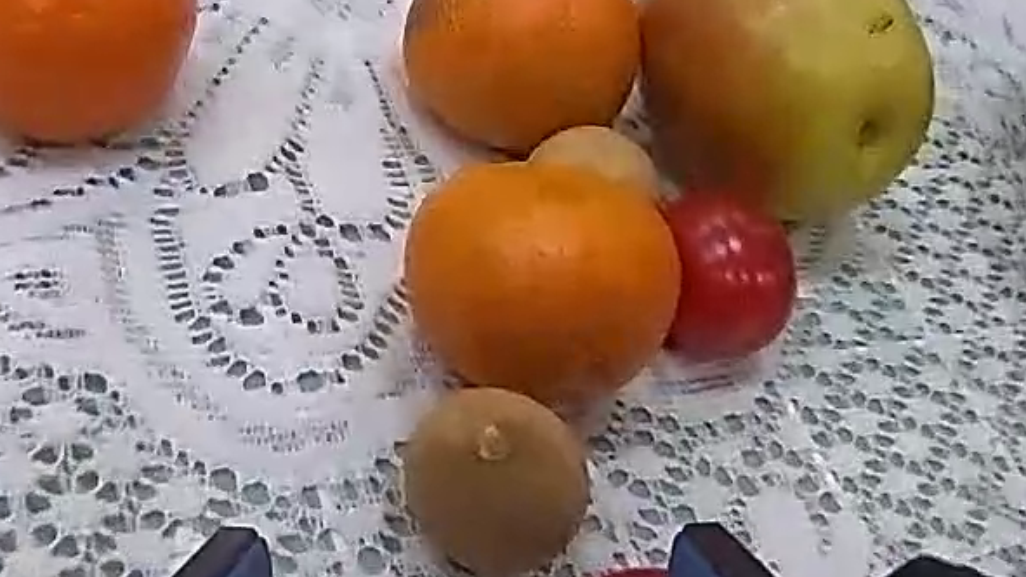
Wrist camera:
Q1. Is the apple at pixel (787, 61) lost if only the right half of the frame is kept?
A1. no

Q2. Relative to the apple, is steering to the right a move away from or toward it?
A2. toward

